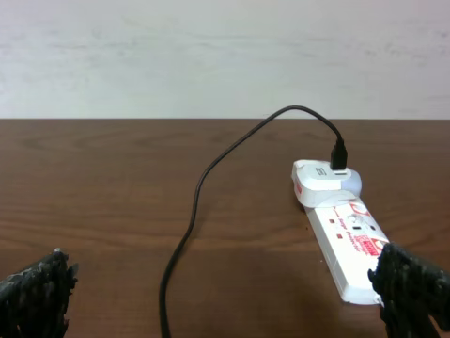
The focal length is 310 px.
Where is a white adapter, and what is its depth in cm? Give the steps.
Location: (350, 235)
Endpoints: (317, 161), (379, 302)
Apparent span = sqrt((379 - 317)^2 + (302 - 161)^2) = 154 px
Actual span ≈ 15.5 cm
Distance from the camera = focal length * actual span / apparent span = 310 * 15.5 / 154 = 31.2 cm
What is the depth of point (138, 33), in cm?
53.4
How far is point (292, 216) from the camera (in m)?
0.361
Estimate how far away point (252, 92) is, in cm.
58.9
